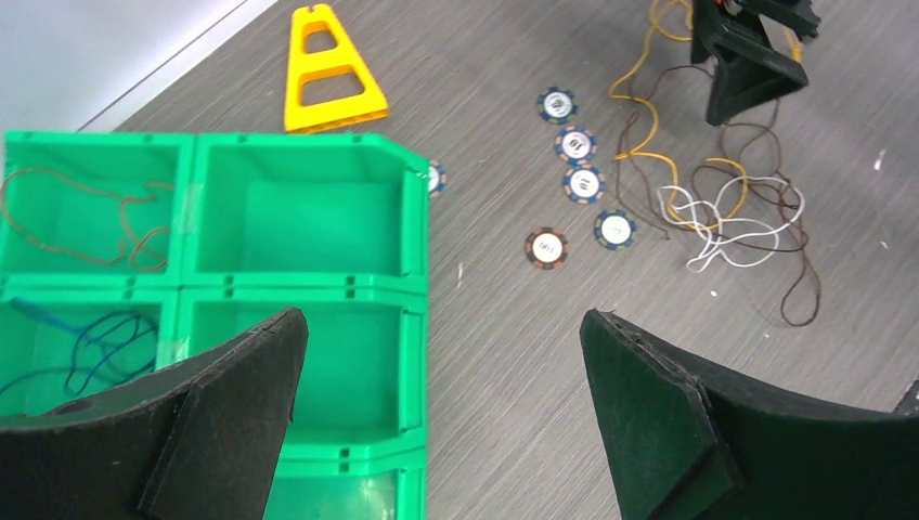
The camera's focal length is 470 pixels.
Q: If the image gets a direction arrow showing which way the gripper must move to reach the yellow triangle, does it point left or right?
Options: right | left
A: left
Q: If the wrist camera were remounted upside down, on which side of the gripper would the yellow triangle show up in its photos, left or right?
Options: right | left
A: right
